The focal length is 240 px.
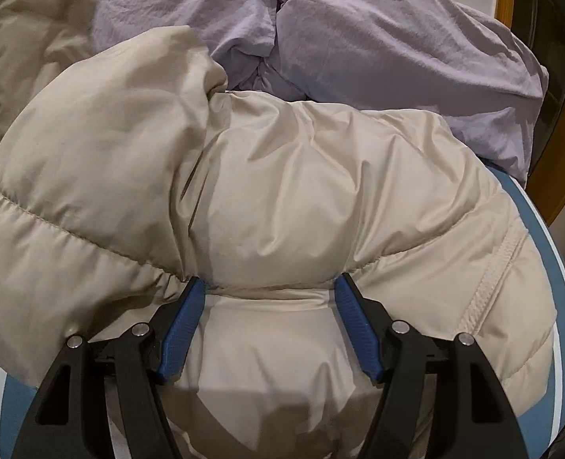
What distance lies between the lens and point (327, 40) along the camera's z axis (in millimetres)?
254

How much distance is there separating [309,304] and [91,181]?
0.117 meters

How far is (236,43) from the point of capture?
0.890ft

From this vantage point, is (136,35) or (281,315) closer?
(281,315)

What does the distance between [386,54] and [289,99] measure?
0.556 feet

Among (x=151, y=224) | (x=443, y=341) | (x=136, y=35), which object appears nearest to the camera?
(x=443, y=341)

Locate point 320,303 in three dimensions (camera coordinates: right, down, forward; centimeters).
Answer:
(1.9, 3.6, 11.6)

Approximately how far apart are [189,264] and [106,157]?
66 millimetres

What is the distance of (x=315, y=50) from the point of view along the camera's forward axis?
0.269 metres

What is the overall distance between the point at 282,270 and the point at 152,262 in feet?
0.205

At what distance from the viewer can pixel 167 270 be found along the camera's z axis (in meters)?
0.110

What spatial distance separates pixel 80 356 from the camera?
0.050 metres

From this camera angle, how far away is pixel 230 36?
26.6 cm

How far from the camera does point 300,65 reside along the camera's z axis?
11.55 inches

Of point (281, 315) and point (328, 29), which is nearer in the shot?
point (281, 315)

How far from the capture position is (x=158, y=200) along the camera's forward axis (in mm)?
98

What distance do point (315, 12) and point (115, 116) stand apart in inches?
12.07

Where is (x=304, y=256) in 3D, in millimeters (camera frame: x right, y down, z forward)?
(10, 12, 110)

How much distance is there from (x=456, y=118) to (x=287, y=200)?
369mm

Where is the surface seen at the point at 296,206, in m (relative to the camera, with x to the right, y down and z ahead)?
(0.006, -0.010, 0.110)

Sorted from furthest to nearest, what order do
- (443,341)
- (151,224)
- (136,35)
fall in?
(136,35), (151,224), (443,341)

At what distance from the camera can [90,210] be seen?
81 millimetres

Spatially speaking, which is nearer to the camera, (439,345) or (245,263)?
(439,345)
